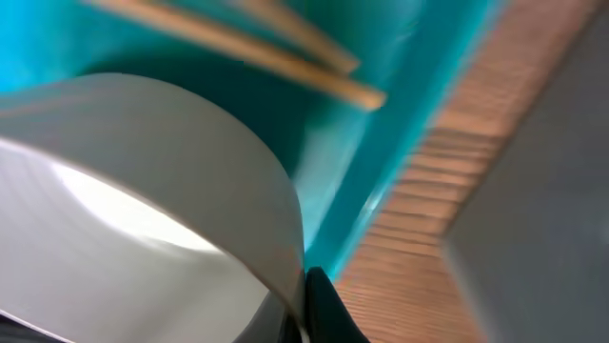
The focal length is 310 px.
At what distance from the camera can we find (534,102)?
11.0 cm

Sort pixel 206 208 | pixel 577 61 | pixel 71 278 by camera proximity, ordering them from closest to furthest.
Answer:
pixel 206 208, pixel 577 61, pixel 71 278

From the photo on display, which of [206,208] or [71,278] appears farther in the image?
[71,278]

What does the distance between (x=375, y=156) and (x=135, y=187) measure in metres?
0.086

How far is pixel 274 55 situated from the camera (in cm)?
10.8

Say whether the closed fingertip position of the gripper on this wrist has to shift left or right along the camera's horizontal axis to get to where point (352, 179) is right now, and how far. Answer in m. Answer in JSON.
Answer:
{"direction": "right", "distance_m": 0.022}

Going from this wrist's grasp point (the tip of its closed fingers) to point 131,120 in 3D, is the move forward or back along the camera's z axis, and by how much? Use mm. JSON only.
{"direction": "back", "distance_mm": 21}

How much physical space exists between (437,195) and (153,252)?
13.5 centimetres

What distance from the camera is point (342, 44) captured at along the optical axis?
0.344ft

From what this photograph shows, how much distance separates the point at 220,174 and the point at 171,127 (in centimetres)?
1.8

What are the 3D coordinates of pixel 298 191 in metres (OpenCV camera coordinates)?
(-0.002, 0.010, 0.142)

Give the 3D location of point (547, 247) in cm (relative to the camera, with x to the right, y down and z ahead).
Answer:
(7.7, 2.4, 9.6)

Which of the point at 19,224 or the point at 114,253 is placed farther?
the point at 114,253

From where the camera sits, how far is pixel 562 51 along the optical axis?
0.335 feet

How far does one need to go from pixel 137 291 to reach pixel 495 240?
0.152m

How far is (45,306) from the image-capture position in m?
0.119

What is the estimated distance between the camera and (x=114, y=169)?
61 mm

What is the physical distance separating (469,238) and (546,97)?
0.061m

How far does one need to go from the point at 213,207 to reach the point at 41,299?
105 mm

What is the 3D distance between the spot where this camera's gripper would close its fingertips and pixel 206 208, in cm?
4.3

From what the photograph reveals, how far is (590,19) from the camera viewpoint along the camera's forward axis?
9.6 cm

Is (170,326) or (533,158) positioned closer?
(533,158)

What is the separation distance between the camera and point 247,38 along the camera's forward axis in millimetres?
105

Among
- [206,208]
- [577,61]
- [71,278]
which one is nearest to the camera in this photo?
[206,208]

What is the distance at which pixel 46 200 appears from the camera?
12.2 cm

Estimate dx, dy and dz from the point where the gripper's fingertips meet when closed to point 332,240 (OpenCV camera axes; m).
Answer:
(0.015, -0.001, 0.053)

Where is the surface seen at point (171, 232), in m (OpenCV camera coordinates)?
(-0.059, 0.028, 0.141)
